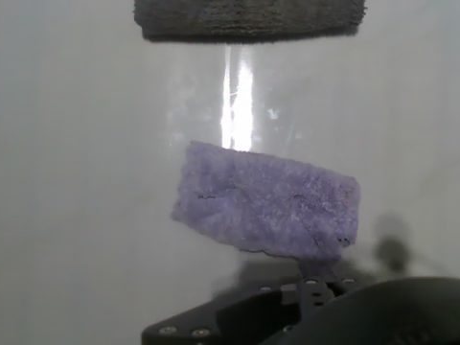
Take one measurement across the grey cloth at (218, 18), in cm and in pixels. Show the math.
Physical size ≈ 18.7 cm
Opposite edges: (134, 18), (362, 18)
Apparent size = 362 - 134 = 228 px
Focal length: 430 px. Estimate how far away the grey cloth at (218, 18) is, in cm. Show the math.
Distance = focal length · physical size / apparent size = 430 · 18.7 / 228 = 35.3 cm
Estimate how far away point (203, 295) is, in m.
0.38
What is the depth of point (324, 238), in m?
0.35
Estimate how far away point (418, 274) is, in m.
0.38
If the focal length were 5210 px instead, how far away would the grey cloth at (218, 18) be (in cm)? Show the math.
Distance = focal length · physical size / apparent size = 5210 · 18.7 / 228 = 427.3 cm
